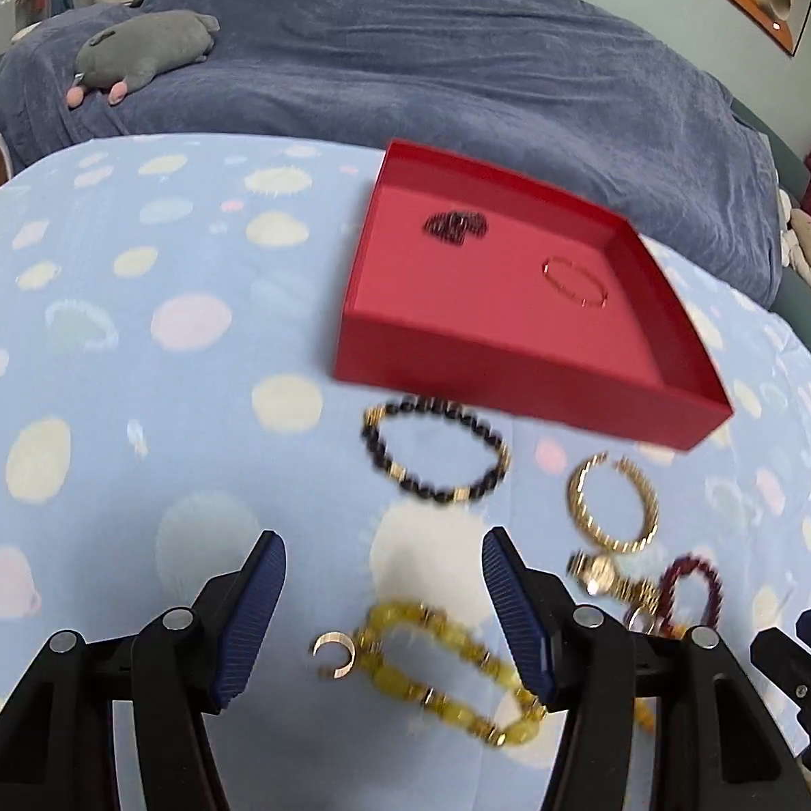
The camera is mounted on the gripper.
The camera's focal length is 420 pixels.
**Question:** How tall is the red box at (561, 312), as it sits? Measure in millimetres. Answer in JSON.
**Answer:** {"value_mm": 49}

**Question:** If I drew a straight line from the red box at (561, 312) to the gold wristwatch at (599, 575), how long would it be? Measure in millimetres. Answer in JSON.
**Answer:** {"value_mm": 191}

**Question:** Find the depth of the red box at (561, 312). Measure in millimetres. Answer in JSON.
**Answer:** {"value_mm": 281}

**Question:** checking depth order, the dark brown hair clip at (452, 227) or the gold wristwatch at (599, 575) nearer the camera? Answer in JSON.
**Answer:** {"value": "gold wristwatch"}

